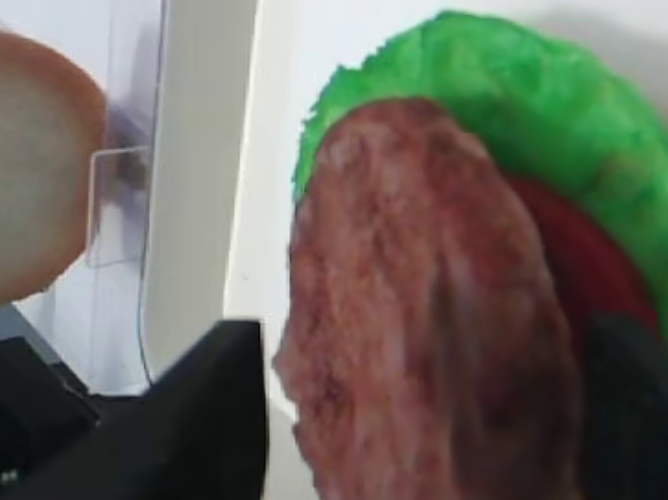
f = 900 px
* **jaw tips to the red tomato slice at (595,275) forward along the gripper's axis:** 1.2 in.
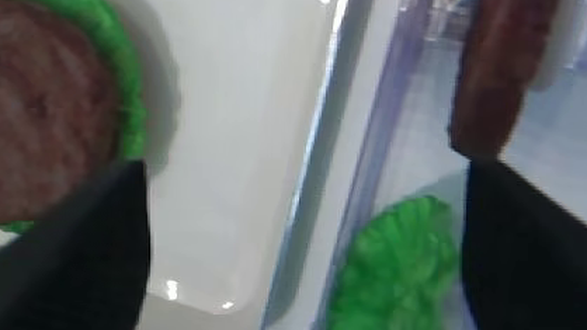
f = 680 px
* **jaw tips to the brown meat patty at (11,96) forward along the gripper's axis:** 5.5 in.
